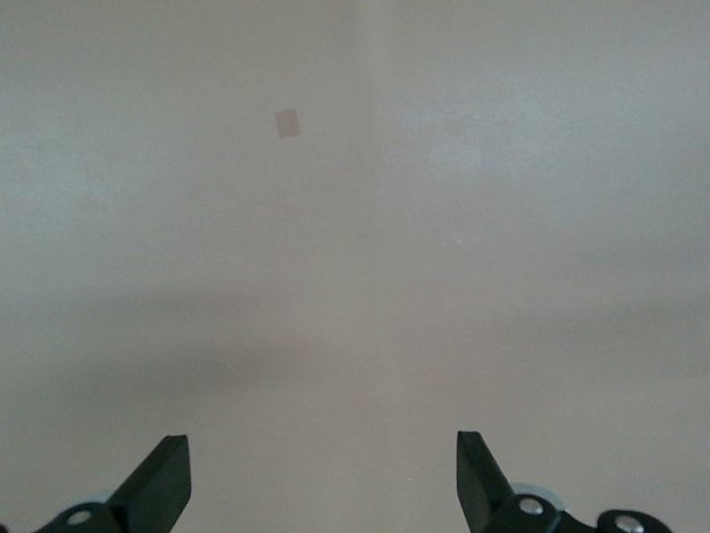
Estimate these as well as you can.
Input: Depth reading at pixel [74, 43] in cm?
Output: The camera is 48.8cm from pixel [74, 43].
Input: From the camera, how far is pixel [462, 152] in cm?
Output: I'd say 52.5cm.
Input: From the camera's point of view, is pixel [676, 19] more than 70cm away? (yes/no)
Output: No.
